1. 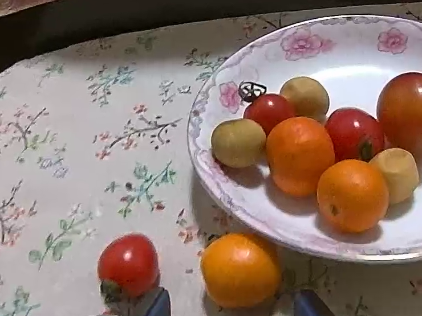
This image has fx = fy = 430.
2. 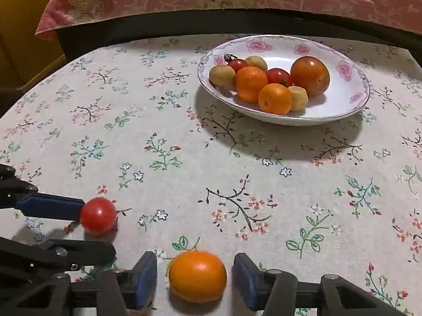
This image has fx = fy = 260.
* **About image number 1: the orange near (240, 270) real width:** 3 cm
